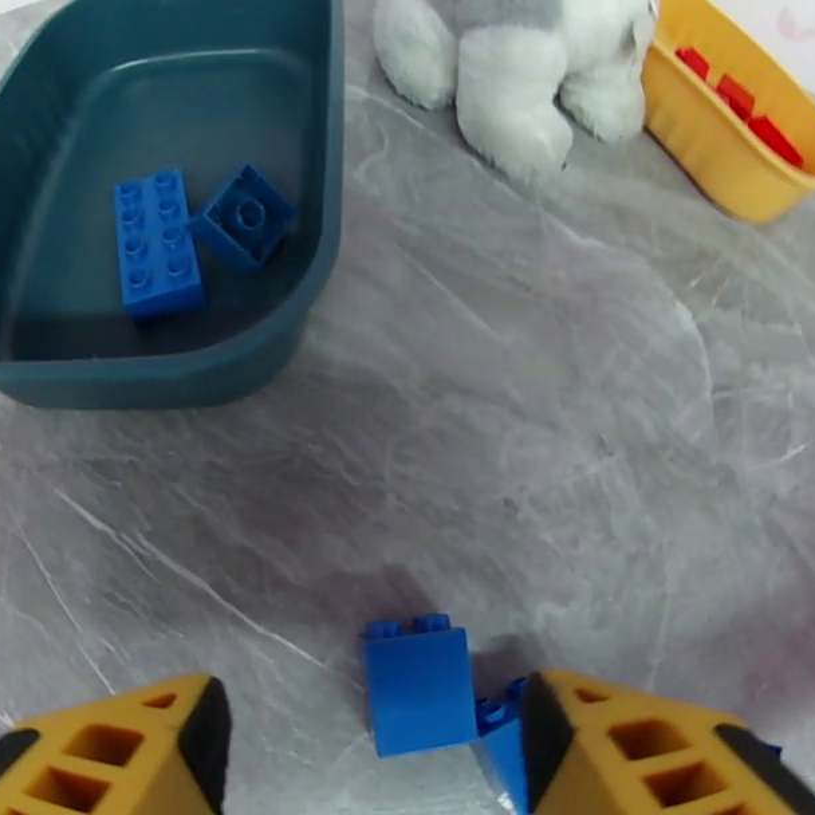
Which way should the camera pan to bring the small blue brick at (247, 216) to the centre of the view, right or left?
Left
If tape were laid horizontally from the left edge of the picture, which would it reach only using more tape, the small blue brick at (247, 216) or the blue lego at (418, 669)?
The blue lego
Is the teal container at (128, 89) neither left of the centre nor in the exact middle of the photo?
No
